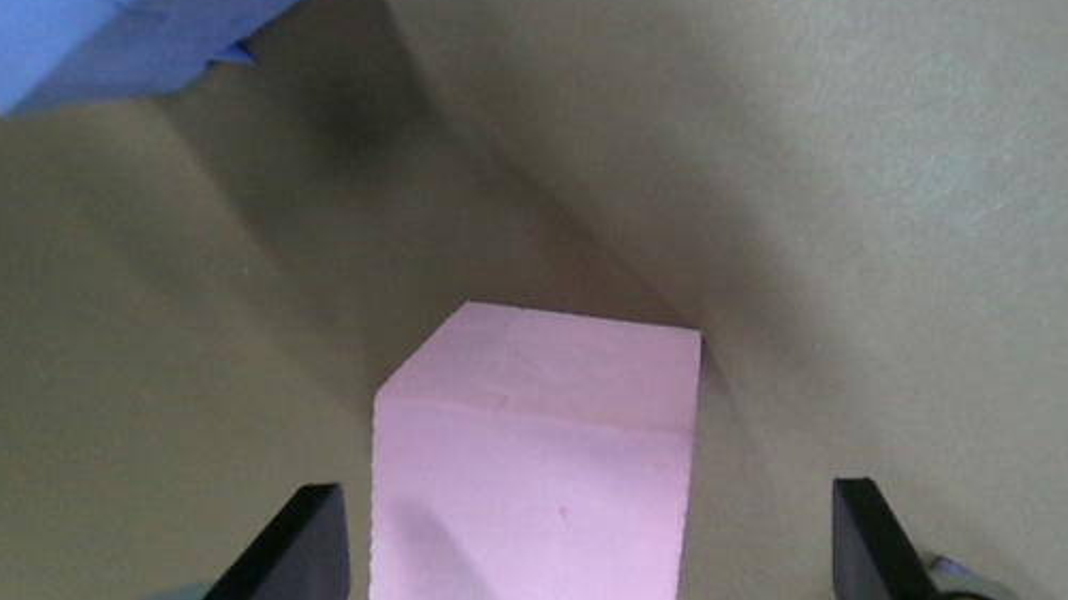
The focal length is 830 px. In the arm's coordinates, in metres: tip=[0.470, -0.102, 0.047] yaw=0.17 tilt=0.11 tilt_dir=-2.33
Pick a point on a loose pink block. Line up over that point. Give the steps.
Loose pink block: pixel (537, 513)
Spot straight below the gripper: (591, 494)
Error right in the image ≈ -0.009 m
Error up in the image ≈ 0.000 m
Image right, in the arm's axes = (cos(yaw), sin(yaw)) = (cos(0.17), sin(0.17)) = (0.986, 0.169)
Image up, in the arm's axes = (-sin(yaw), cos(yaw)) = (-0.169, 0.986)
Move = error right × image right + error up × image up = -0.009 × (0.986, 0.169) + 0.000 × (-0.169, 0.986) = (-0.009, -0.002) m
Target = tip + move = (0.470, -0.102) + (-0.009, -0.002) = (0.461, -0.104) m
Distance to move = √((-0.009)² + (-0.002)²) = 0.009 m
Already lined up (within 0.02 m)? 0.009 < 0.02, so yes
